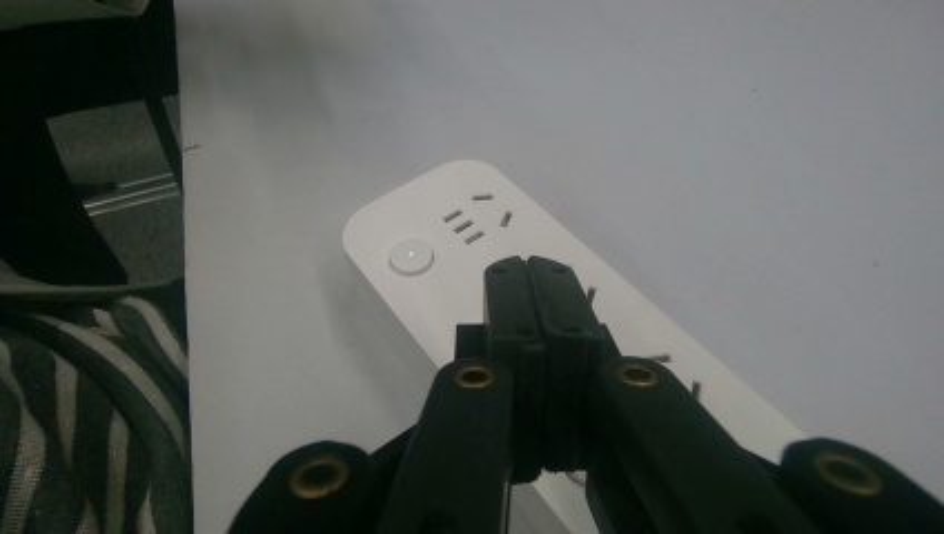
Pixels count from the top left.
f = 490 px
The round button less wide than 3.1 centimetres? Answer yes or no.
yes

